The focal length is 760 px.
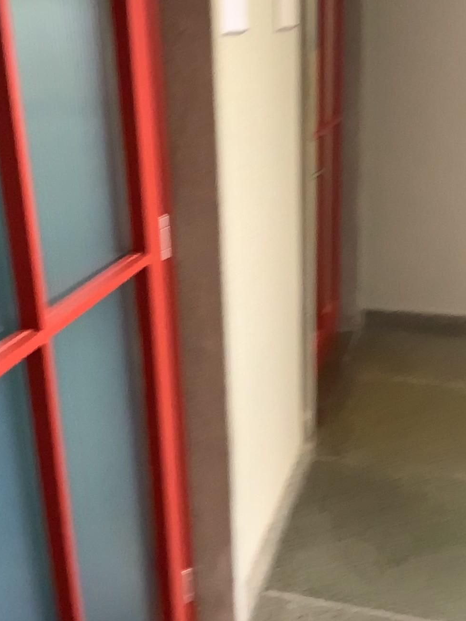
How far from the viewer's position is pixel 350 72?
11.9 feet

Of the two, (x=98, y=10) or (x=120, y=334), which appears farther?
(x=120, y=334)

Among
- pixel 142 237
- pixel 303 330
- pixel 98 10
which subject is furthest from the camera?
pixel 303 330

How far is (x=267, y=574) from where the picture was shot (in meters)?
2.26

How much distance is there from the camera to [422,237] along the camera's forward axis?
3865mm

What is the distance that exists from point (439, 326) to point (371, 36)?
4.87 ft

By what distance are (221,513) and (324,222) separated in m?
1.87

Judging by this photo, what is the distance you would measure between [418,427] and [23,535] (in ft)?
6.94

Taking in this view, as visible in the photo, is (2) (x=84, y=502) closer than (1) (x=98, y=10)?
No

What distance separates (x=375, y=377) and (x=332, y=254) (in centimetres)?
61

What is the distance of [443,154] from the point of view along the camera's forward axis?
12.1ft

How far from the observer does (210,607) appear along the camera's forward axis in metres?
1.96

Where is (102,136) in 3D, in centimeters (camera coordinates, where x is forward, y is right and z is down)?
(140, -24, -32)

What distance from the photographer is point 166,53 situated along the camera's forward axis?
4.91 ft

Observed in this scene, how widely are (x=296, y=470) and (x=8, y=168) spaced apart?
1.96 m

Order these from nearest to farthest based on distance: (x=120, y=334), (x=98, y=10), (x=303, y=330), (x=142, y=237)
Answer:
(x=98, y=10), (x=142, y=237), (x=120, y=334), (x=303, y=330)

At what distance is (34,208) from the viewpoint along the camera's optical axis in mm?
1559

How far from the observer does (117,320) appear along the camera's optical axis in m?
1.64

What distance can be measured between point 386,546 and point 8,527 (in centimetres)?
150

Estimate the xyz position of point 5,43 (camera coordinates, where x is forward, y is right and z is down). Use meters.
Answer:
(0.96, -0.29, -0.34)

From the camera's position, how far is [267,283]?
223cm

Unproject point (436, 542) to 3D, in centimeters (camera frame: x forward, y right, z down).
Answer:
(236, 62, 71)
